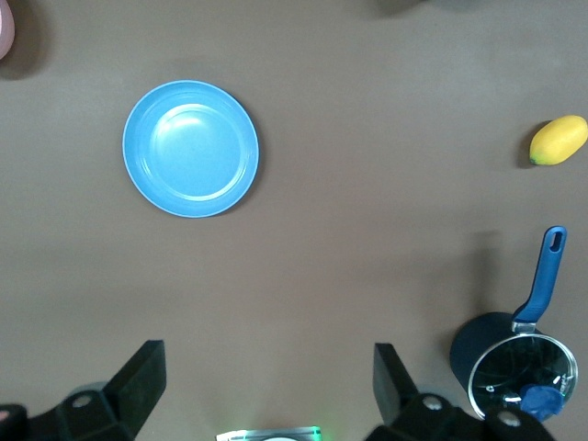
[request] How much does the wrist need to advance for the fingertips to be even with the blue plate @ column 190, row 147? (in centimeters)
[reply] The blue plate @ column 190, row 147 is 39.6 cm ahead.
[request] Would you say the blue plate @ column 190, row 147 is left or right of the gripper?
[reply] Pretty sure it's left.
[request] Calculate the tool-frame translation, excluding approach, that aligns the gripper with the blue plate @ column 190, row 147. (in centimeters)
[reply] Move the gripper 14.6 cm left and 12.9 cm up.
